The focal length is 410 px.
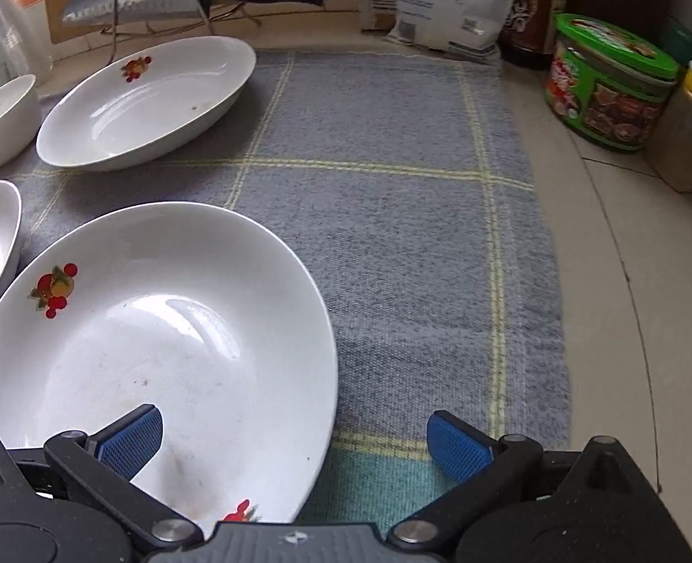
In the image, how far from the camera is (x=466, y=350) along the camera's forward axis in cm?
17.1

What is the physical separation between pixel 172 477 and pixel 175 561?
0.110 meters

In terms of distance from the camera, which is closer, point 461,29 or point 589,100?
point 589,100

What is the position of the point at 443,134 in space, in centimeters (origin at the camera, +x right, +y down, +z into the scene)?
(6.6, -9.8, 25.6)

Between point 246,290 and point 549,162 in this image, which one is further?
point 549,162

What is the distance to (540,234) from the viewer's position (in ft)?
0.678

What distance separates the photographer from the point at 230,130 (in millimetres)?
268

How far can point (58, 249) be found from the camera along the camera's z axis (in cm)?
17.2

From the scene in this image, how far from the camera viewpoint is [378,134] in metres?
0.258

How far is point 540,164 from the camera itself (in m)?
0.245

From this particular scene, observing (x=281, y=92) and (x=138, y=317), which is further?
(x=281, y=92)

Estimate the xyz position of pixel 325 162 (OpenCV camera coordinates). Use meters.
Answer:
(-0.011, -0.072, 0.242)

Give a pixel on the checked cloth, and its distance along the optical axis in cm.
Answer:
[399, 213], 21.6 cm

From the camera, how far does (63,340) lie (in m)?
0.170

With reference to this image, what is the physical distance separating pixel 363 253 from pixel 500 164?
11.3 cm

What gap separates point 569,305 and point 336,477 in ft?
0.455

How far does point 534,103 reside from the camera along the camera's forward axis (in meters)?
0.291

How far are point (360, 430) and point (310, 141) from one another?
0.182m
